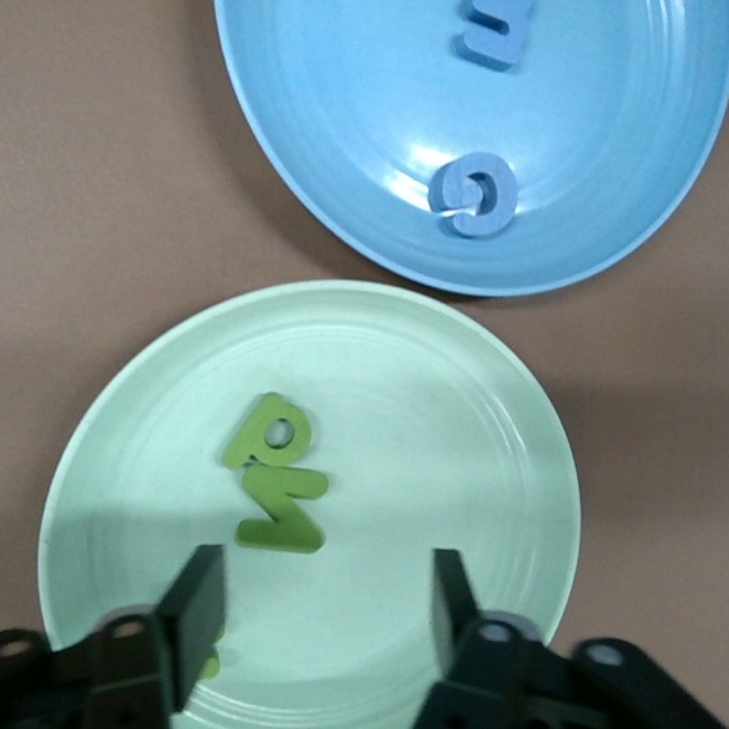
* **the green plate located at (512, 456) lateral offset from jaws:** 72 mm right
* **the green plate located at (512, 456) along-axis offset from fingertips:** 84 mm
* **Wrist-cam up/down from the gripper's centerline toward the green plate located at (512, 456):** up
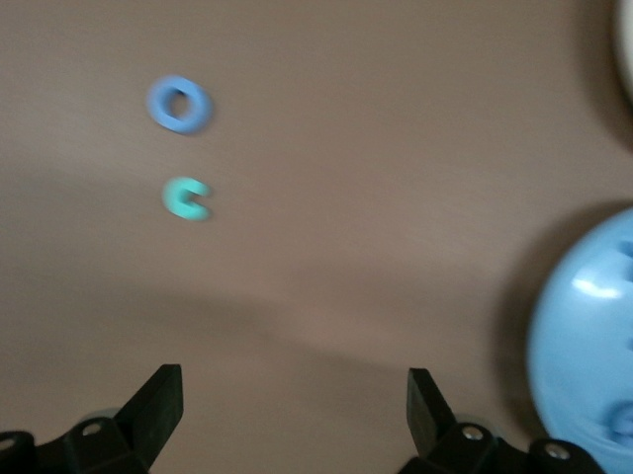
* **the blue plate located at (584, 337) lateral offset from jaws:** 199 mm right
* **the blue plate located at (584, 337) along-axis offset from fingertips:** 107 mm
